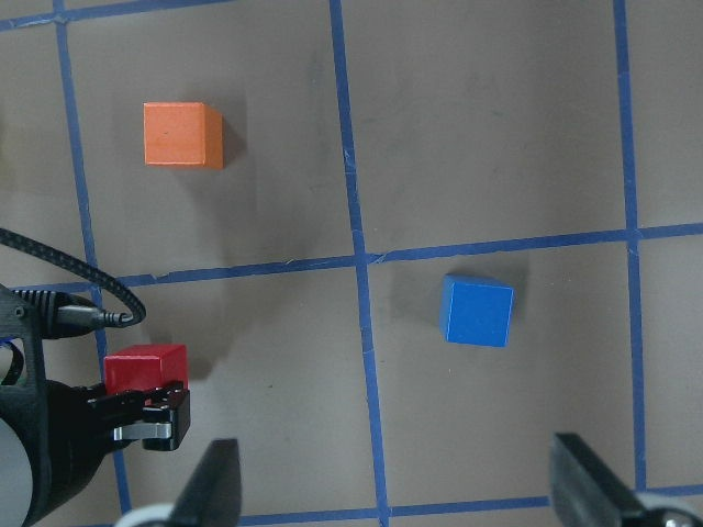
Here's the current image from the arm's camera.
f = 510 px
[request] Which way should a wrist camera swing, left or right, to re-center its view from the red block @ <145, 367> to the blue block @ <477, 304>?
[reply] right
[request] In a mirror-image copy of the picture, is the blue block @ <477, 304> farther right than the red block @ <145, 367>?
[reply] no
